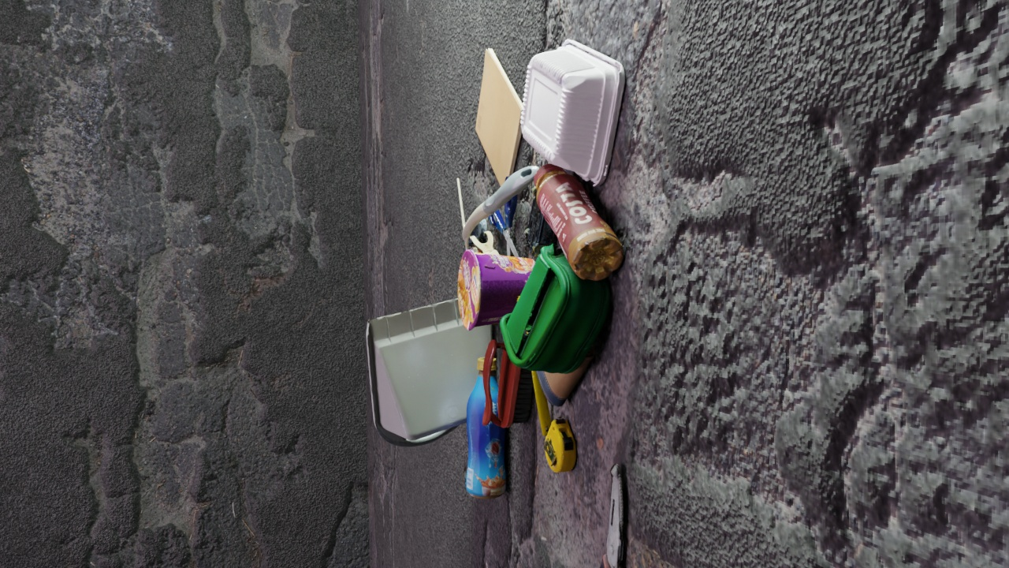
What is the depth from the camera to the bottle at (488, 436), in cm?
115.0
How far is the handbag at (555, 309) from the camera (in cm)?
82.5
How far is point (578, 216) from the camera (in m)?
0.78
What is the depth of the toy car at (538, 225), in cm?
93.4
